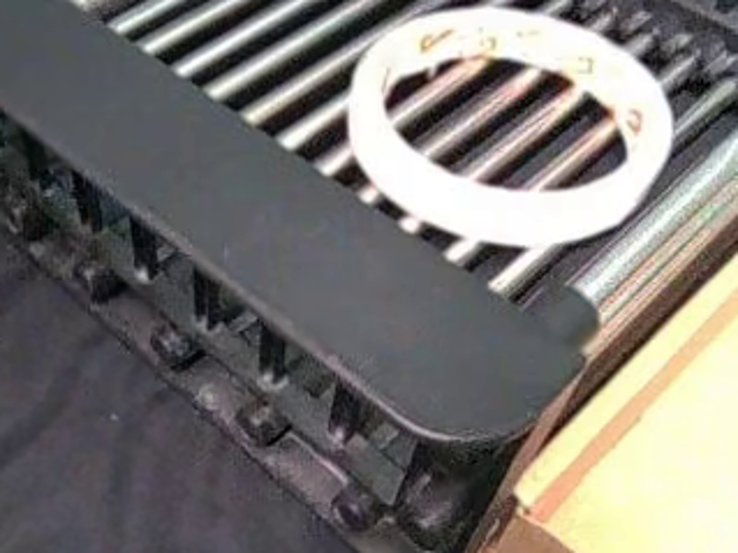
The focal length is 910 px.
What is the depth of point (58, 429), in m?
0.236
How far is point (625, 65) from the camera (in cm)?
27.8
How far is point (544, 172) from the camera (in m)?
0.268
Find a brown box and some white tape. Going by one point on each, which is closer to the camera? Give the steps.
Brown box: pixel (734, 540), depth ≈ 21.7 cm
White tape: pixel (493, 216), depth ≈ 24.7 cm
Comparison: 21.7 < 24.7
Closer: brown box
